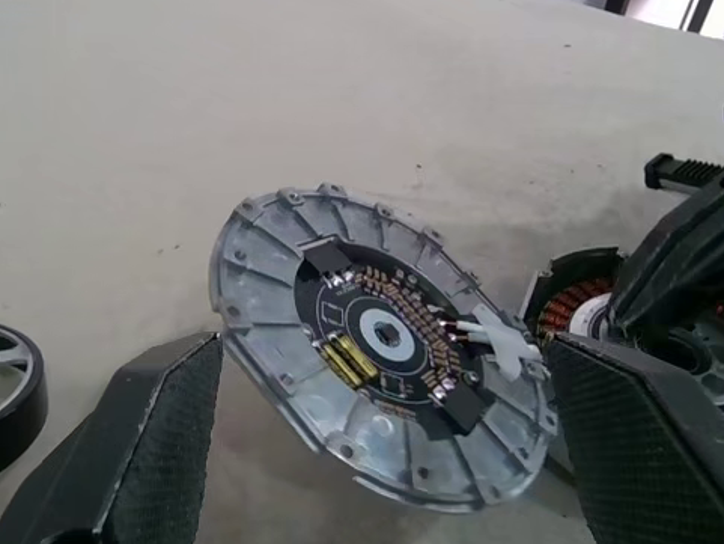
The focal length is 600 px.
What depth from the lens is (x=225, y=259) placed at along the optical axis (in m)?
0.132

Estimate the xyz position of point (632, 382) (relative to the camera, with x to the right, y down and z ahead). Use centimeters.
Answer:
(3.4, 1.4, 7.8)

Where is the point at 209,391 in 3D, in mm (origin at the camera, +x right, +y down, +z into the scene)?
(-24, 19, 94)

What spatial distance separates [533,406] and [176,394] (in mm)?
94

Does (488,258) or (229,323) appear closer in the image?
(229,323)

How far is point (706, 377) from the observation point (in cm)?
17.4

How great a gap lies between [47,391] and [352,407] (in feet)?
0.290

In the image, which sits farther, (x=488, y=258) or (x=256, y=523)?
(x=488, y=258)

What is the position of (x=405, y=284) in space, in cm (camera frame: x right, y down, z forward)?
(1.2, 0.4, 16.6)

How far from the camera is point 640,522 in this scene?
7.3 centimetres

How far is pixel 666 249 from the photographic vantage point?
17.7cm

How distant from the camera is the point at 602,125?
35.1 cm

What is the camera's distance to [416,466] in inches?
4.88

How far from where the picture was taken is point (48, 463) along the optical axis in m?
0.062

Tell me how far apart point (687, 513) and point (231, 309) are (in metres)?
0.089

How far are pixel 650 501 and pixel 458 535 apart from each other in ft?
0.255

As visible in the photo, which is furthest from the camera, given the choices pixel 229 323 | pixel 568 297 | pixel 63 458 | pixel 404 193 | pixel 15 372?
pixel 404 193

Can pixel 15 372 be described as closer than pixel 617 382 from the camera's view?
No

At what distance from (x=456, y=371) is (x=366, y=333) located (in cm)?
2.4

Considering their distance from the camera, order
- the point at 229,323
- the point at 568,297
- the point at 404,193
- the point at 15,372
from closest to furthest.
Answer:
1. the point at 229,323
2. the point at 15,372
3. the point at 568,297
4. the point at 404,193

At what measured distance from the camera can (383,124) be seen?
327mm

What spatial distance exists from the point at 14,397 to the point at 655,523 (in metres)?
0.138

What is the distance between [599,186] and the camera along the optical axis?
0.291 m
